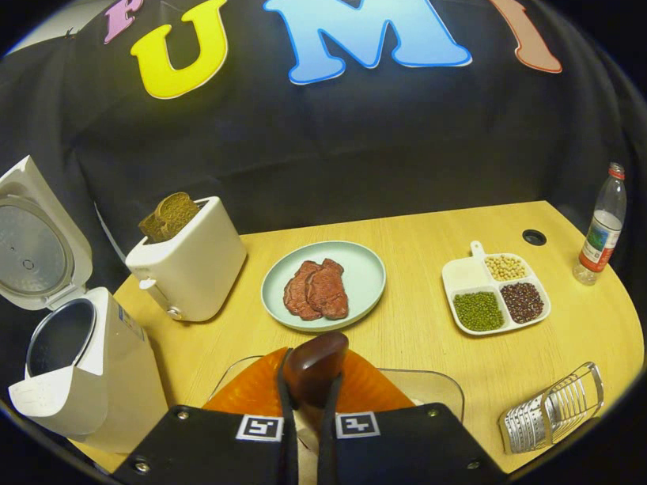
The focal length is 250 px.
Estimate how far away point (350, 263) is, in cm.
44.4
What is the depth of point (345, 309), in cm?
35.1
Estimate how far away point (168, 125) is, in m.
0.466
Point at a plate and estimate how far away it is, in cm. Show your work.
Position in the image: (361, 263)
Edges: (262, 300), (385, 273)
Apparent size = √((385 - 262)² + (300 - 273)²) = 126 px
Real size ≈ 21.1 cm
Distance = focal length × real size / apparent size = 250 × 21.1 / 126 = 41.9 cm
